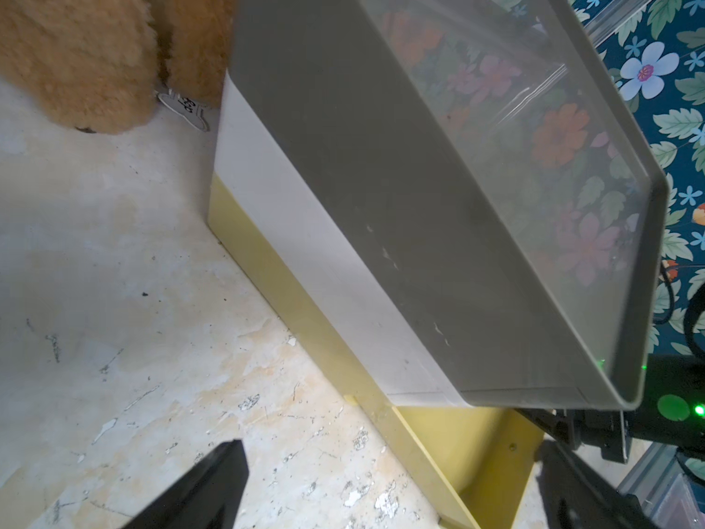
Which way, up or down in its own camera frame, should the end effector shift to point directly at the brown plush toy at pixel (x=90, y=55)?
(1) down (2) up
Answer: (2)
Which way is the brown plush toy at pixel (x=90, y=55) from the fingertips, left or right, and how far?
(1) right by 6.7 inches (2) left by 6.7 inches
Answer: (2)
Along the direction of approach, how far does the brown plush toy at pixel (x=90, y=55) lie ahead of the tips?
(1) 5.7 inches (2) 3.3 inches
Answer: (1)
